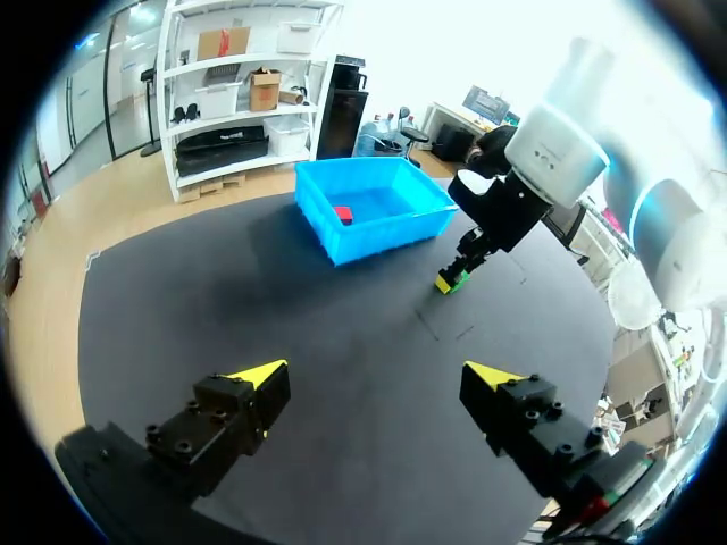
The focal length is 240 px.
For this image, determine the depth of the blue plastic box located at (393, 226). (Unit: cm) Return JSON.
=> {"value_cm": 31.4}
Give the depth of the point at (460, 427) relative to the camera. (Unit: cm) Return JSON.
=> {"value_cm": 22.2}
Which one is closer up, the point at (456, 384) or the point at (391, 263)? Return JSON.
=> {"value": "point at (456, 384)"}
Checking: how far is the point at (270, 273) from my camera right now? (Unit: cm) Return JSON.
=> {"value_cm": 28.4}
